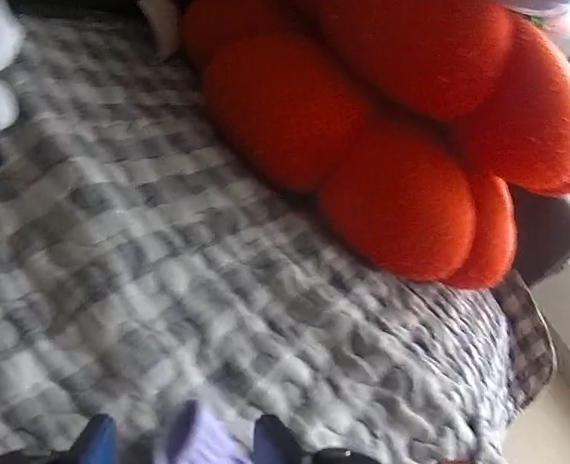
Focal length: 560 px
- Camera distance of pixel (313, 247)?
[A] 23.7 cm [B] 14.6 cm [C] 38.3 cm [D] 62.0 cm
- C
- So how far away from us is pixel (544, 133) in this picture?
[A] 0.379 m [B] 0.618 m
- A
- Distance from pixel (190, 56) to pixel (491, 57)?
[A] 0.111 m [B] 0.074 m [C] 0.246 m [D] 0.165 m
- C
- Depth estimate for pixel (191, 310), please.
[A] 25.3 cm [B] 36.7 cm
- A
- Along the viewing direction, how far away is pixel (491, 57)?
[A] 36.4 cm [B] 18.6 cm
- A
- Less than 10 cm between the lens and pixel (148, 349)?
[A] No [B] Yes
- A
